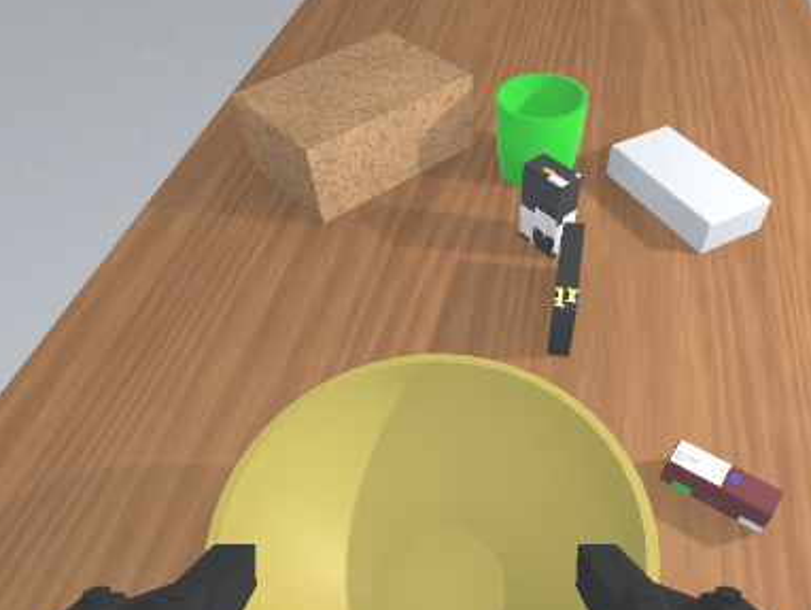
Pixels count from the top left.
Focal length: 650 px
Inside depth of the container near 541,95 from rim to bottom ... 5.5 cm
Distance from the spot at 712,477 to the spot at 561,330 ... 11.3 cm
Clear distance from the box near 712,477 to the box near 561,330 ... 8.4 cm
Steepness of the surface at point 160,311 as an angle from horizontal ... 0 degrees
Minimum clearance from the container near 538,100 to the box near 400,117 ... 2.6 cm
